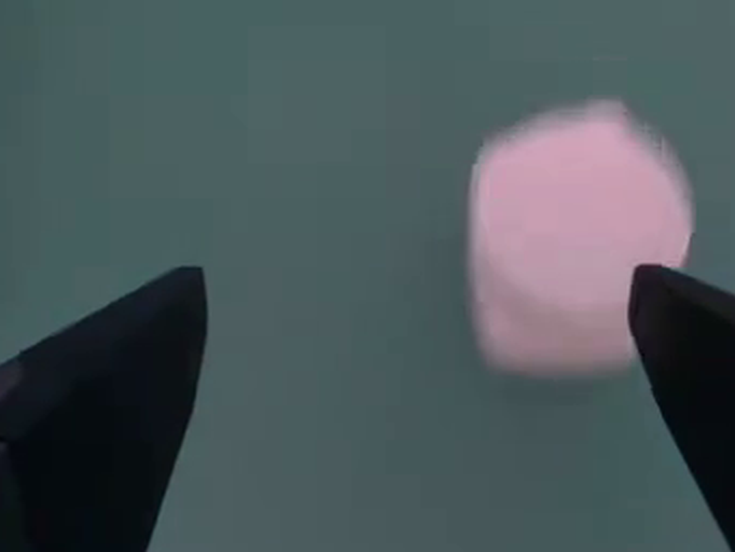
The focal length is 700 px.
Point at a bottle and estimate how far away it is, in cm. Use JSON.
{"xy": [578, 264], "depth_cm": 12.2}
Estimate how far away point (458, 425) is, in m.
0.199
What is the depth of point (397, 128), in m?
0.226
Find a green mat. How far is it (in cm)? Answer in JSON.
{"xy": [309, 1], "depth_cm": 24.2}
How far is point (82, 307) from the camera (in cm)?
22.1
